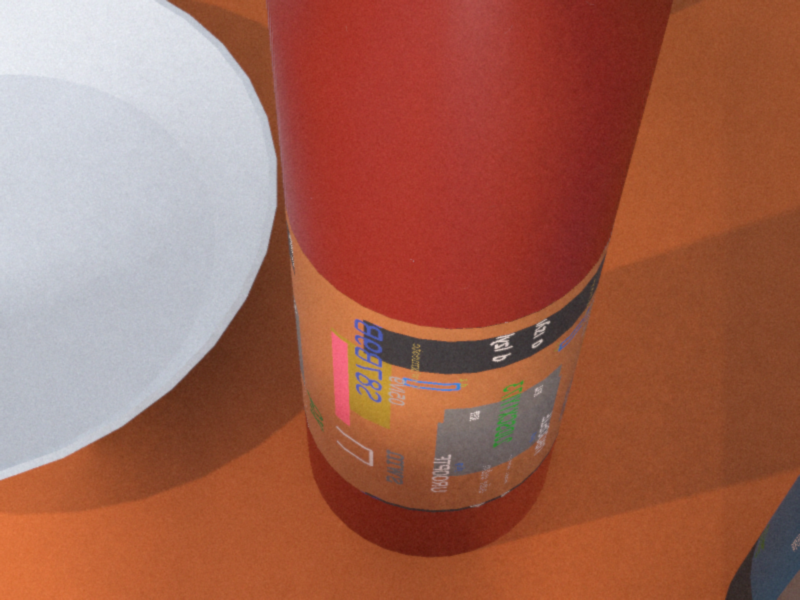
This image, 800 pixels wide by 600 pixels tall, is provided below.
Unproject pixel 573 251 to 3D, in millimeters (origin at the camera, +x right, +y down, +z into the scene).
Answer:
(41, -12, 315)

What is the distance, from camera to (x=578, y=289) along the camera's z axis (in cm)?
33.7

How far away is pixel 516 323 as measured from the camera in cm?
33.0

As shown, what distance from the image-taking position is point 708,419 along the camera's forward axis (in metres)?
0.489

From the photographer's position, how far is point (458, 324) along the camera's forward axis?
0.325 m

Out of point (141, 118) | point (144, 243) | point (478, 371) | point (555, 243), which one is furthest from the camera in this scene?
point (141, 118)

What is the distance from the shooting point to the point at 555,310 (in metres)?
0.336

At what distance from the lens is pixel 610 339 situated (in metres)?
0.506

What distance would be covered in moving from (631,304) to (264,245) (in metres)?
0.147

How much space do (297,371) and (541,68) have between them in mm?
259

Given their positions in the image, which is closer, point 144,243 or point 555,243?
point 555,243

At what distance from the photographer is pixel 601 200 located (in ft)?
1.003

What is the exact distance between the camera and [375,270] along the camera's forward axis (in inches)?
12.33

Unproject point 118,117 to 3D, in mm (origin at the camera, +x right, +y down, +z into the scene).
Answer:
(-118, -77, 554)

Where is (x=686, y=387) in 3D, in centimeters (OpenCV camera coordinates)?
(10.7, 3.3, 49.6)

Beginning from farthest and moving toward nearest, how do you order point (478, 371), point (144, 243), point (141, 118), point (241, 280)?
1. point (141, 118)
2. point (144, 243)
3. point (241, 280)
4. point (478, 371)

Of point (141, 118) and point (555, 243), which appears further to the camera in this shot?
point (141, 118)

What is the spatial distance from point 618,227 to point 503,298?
22.7cm

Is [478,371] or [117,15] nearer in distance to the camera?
[478,371]

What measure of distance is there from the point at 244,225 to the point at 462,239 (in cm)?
21.7

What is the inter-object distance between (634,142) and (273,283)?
23.6cm

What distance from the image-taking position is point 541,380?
0.368 meters

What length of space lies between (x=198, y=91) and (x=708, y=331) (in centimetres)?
22.3
